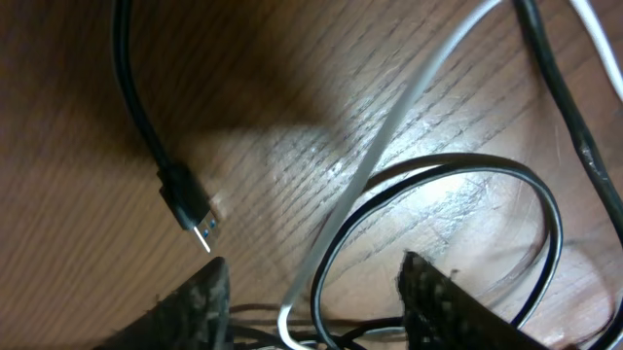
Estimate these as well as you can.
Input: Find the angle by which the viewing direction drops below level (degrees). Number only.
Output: 62
